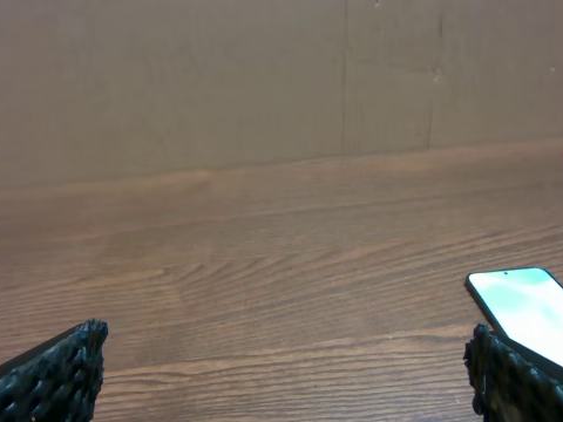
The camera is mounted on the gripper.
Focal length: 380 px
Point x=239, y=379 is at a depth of 10.9 inches.
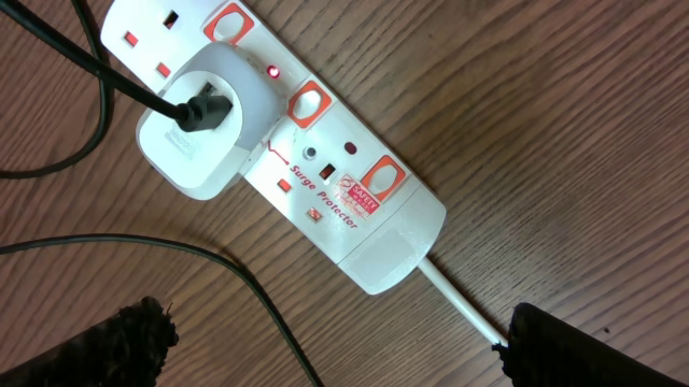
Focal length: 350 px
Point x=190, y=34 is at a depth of 6.8 inches.
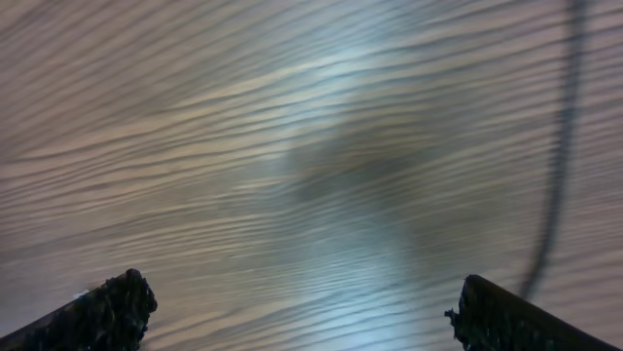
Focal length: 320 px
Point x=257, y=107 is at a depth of 8.3 inches.
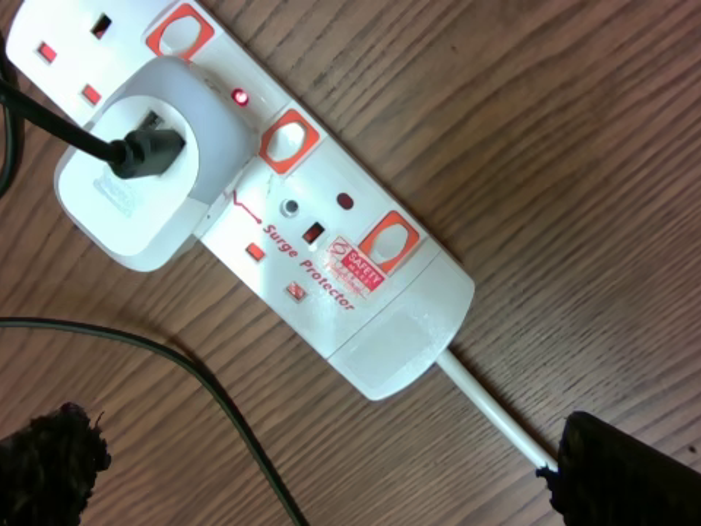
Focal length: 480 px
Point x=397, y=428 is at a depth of 9.0 inches.
